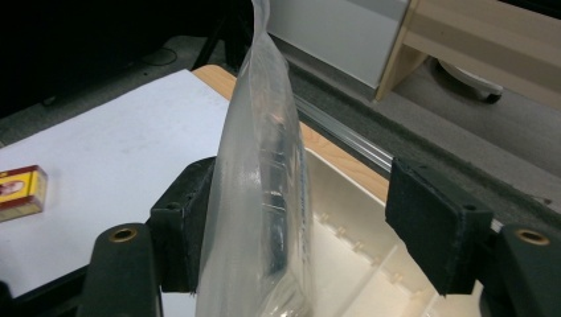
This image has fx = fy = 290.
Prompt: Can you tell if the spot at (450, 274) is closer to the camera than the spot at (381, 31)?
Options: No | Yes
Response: Yes

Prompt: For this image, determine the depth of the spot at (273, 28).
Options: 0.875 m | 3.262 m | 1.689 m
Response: 1.689 m

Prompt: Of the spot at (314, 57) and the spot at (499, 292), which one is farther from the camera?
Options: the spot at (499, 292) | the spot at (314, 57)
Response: the spot at (314, 57)

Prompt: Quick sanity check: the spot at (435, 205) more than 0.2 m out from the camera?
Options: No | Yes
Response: No

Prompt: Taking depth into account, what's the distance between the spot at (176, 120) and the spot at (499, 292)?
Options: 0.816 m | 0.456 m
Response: 0.456 m

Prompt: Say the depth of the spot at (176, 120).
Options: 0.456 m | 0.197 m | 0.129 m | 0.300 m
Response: 0.456 m

